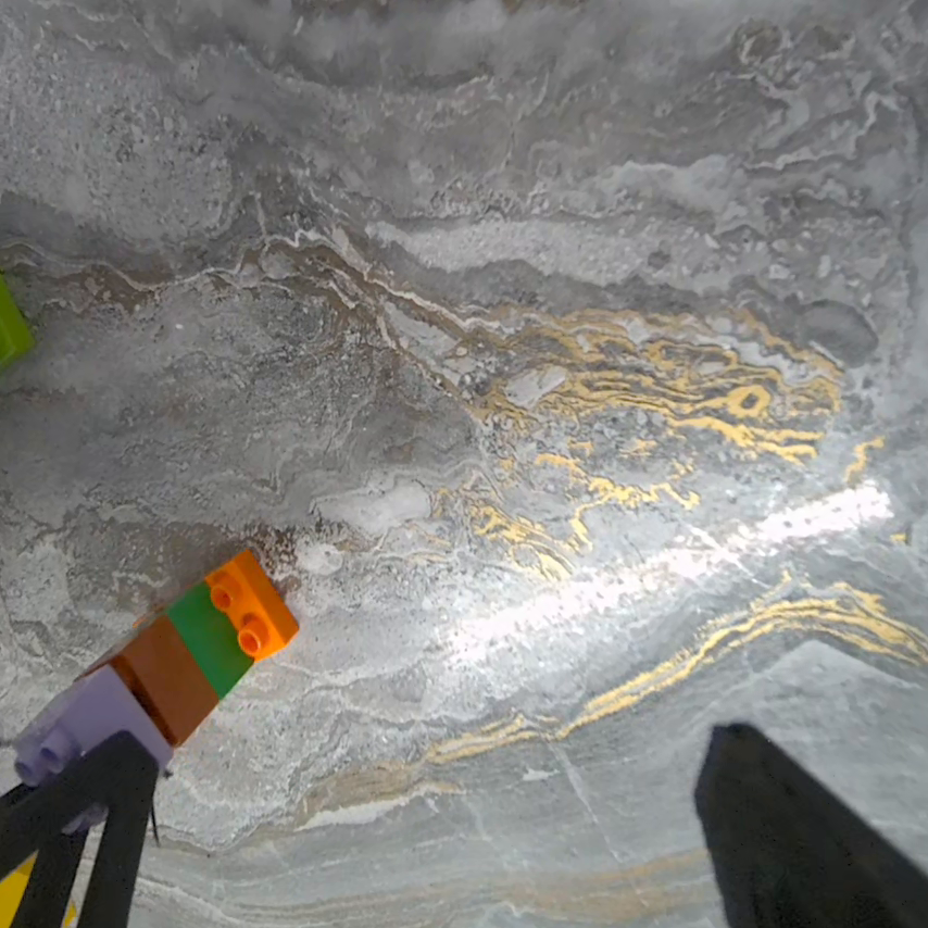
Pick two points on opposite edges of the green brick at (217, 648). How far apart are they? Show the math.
Real span ≈ 3.1 cm
Edge pixels: (185, 595), (237, 681)
Span in the image = √((237 − 185)² + (681 − 595)²) = 100 px
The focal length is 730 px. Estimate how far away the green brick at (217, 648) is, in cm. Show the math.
Depth = focal length × real span ÷ span in the image = 730 × 3.1 ÷ 100 = 22.6 cm
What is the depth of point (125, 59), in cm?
22.0
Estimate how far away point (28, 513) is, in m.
0.30
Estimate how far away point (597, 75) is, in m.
0.16
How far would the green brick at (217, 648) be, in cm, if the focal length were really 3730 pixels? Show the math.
Depth = focal length × real span ÷ span in the image = 3730 × 3.1 ÷ 100 = 115.6 cm
